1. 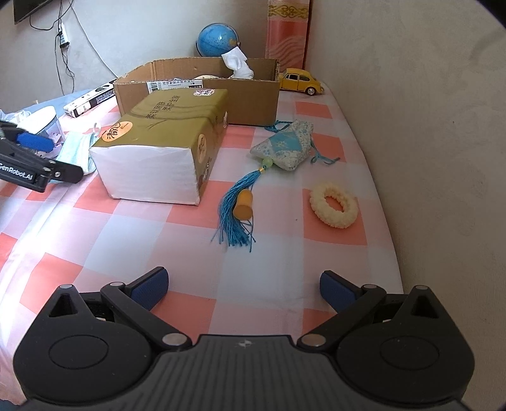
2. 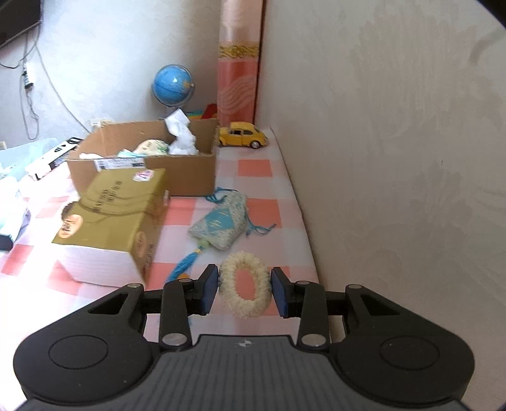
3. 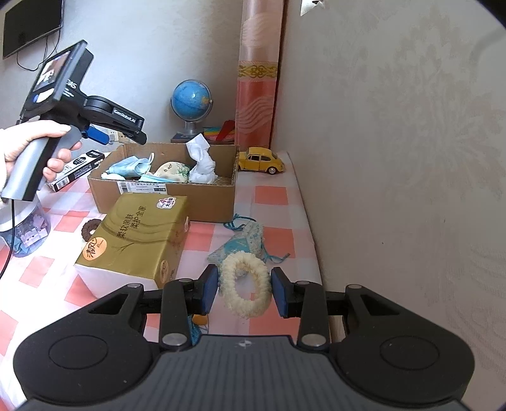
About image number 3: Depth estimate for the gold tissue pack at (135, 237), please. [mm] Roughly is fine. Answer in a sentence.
The range from the camera to the gold tissue pack at (135, 237) is 219 mm.

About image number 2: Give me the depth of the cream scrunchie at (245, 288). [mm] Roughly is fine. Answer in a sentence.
Seen from the camera, the cream scrunchie at (245, 288) lies at a depth of 214 mm.

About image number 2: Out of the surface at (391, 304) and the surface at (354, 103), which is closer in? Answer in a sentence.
Of the two, the surface at (391, 304) and the surface at (354, 103), the one nearest the camera is the surface at (391, 304).

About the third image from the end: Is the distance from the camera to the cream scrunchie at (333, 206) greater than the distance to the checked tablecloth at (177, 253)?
yes

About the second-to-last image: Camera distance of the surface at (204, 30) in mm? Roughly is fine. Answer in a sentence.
The distance between the camera and the surface at (204, 30) comes out to 901 mm.

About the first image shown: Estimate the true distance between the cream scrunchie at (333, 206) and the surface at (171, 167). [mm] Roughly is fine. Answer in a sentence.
As the crow flies, the cream scrunchie at (333, 206) to the surface at (171, 167) is 138 mm.

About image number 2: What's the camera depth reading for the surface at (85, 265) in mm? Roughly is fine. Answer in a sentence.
Along the camera's viewing axis, the surface at (85, 265) is 179 mm out.

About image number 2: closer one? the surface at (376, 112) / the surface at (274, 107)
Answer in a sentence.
Looking at the surface at (376, 112) and the surface at (274, 107), the camera sits closer to the surface at (376, 112).

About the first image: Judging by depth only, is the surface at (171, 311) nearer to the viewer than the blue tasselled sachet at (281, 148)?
yes

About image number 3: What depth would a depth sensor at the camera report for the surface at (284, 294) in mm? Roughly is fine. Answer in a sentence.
The surface at (284, 294) lies at roughly 104 mm from the camera.

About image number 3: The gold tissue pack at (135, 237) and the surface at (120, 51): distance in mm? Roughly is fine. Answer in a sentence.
The distance separating the gold tissue pack at (135, 237) and the surface at (120, 51) is roughly 1334 mm.

